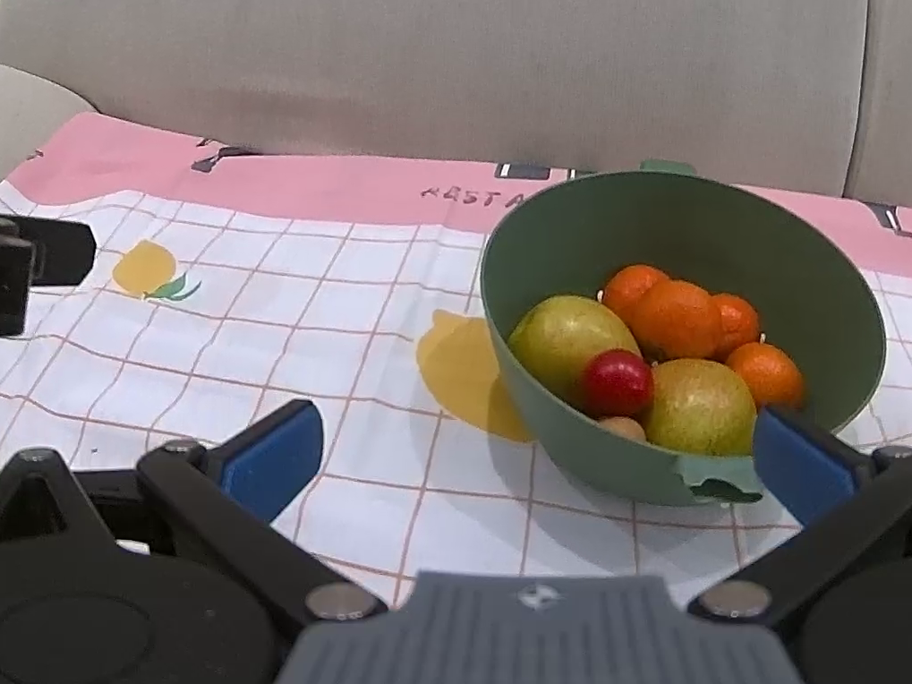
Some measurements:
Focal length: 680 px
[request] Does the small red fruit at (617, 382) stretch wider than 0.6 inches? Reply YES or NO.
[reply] YES
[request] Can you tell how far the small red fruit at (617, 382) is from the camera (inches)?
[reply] Around 10.8 inches.
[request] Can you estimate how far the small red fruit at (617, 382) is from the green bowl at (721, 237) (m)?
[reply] I'd say 0.146 meters.
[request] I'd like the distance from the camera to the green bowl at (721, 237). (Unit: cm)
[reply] It's about 38.5 centimeters away.
